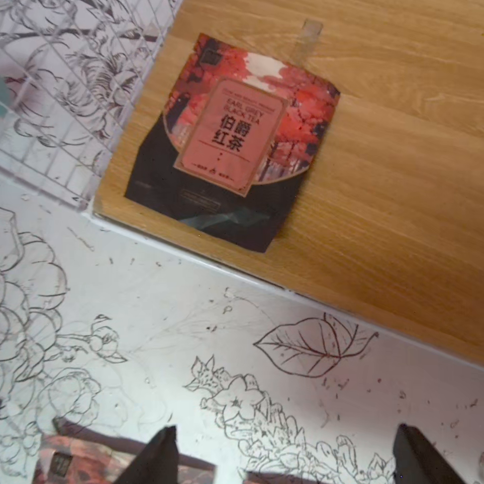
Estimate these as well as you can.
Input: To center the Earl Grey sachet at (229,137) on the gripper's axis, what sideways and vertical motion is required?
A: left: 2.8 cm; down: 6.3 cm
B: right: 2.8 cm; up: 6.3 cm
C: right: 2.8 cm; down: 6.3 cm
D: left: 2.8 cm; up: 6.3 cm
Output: D
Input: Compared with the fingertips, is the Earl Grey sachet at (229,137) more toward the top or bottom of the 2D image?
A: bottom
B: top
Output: B
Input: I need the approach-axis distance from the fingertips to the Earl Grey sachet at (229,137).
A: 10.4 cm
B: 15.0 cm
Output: A
